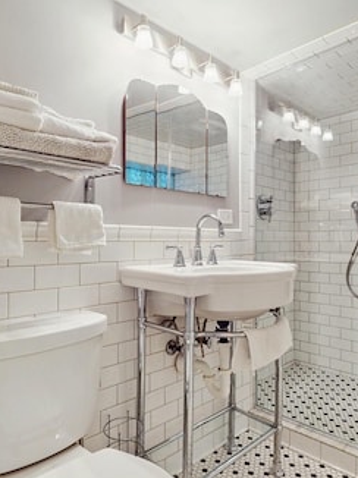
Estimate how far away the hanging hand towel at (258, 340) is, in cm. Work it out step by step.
Edges: (232, 356), (293, 334)
Real size ≈ 24.0 cm
Size in the image = √((293 - 232)² + (356 - 334)²) = 65 px
Focal length ≈ 370 px
Depth = focal length · real size / size in the image = 370 · 24.0 / 65 = 136.6 cm
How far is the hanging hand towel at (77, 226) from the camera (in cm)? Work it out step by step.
Edges: (49, 226), (105, 226)
Real size ≈ 18.3 cm
Size in the image = 105 - 49 = 56 px
Depth = focal length · real size / size in the image = 370 · 18.3 / 56 = 120.9 cm
